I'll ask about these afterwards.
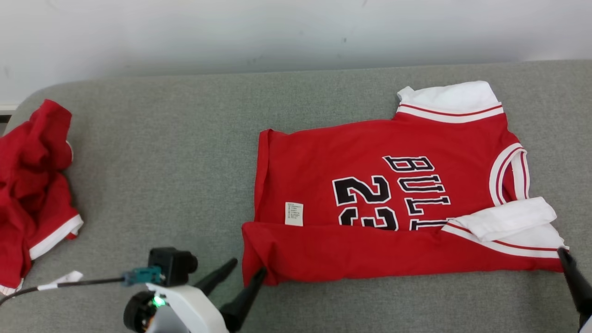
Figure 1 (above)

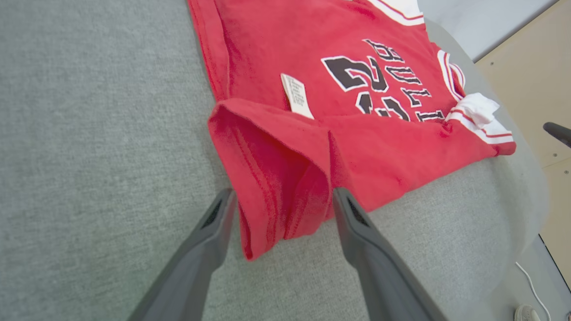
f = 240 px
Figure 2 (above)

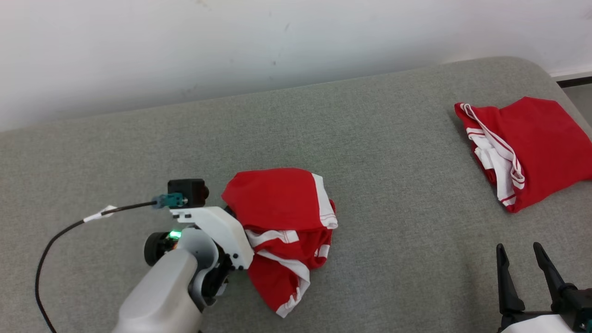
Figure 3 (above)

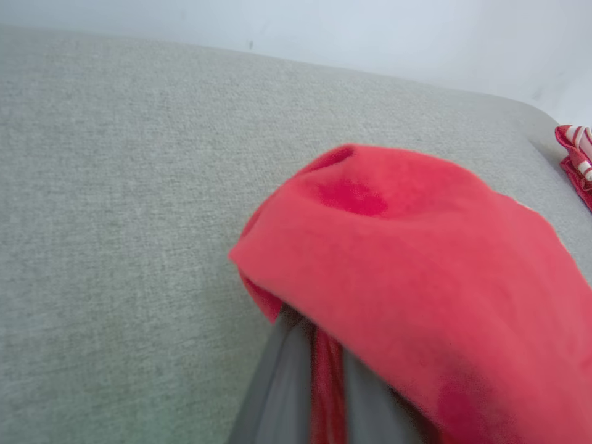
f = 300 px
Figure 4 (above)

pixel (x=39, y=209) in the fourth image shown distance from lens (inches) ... 4.9
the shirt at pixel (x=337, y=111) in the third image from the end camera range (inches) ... 7.6
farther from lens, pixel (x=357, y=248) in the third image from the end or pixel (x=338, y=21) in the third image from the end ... pixel (x=338, y=21) in the third image from the end
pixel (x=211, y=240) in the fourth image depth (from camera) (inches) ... 5.5
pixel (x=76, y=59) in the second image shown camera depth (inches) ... 5.1
